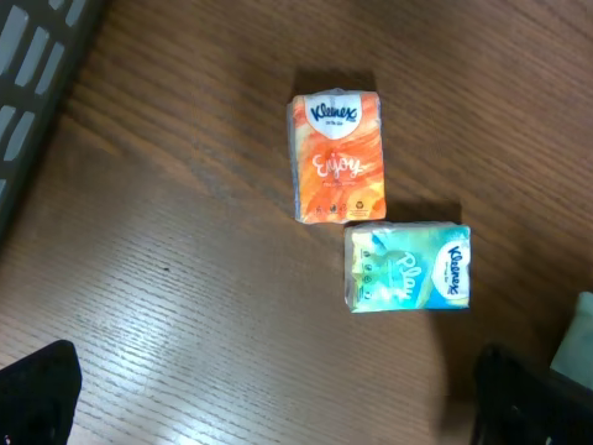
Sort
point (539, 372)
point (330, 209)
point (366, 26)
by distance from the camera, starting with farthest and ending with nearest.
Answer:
point (366, 26) → point (330, 209) → point (539, 372)

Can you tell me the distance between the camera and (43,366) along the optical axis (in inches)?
3.13

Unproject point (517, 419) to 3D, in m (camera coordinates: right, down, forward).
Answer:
(0.044, 0.040, 0.083)

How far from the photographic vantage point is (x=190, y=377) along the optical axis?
0.26m

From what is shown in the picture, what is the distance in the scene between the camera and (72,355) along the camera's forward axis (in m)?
0.09

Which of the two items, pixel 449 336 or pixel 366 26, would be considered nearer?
pixel 366 26

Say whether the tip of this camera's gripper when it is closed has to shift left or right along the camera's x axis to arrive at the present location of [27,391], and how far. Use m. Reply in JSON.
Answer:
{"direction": "left", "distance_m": 0.046}

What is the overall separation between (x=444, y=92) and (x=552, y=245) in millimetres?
133

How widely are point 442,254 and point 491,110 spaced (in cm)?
10.7

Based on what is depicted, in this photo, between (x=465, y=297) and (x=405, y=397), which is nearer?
(x=465, y=297)

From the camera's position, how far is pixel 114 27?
235mm

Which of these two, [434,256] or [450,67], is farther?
[450,67]

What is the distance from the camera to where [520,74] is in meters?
0.27

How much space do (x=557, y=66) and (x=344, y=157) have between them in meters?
0.17

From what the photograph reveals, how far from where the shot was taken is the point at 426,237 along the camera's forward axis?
24.4cm

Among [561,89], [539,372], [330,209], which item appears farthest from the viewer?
[561,89]

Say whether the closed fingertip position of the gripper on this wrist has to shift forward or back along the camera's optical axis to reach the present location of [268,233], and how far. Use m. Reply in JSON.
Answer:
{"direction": "forward", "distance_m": 0.166}

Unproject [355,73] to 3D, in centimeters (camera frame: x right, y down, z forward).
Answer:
(3.7, -9.5, 25.9)

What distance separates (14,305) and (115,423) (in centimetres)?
10.1

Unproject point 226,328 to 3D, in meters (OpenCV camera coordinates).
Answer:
(-0.047, 0.070, 0.263)

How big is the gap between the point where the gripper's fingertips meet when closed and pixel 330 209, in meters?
0.15

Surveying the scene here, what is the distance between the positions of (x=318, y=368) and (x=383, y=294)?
7.5 cm

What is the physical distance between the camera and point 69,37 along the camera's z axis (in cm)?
19.1

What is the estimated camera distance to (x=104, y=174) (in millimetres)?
242

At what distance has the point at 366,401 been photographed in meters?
0.28

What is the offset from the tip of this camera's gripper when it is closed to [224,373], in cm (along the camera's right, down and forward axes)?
(-4.2, 6.7, 17.0)

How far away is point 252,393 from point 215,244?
105mm
